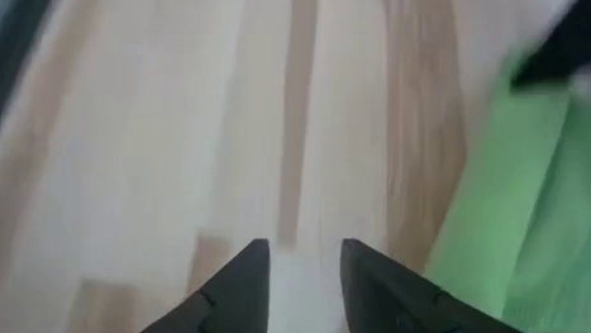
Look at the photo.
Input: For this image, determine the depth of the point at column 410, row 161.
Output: 0.215 metres
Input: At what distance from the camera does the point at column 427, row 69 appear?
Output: 0.244 metres
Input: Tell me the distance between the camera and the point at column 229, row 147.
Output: 0.194 metres
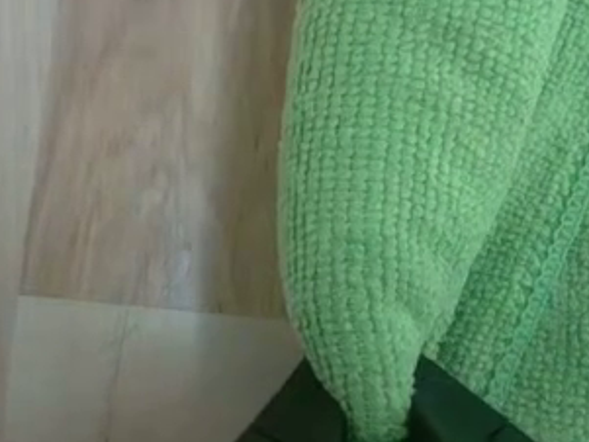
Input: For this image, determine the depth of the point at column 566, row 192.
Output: 0.121 metres
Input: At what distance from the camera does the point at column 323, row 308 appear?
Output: 0.089 metres
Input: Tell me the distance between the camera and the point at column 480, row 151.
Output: 0.103 metres
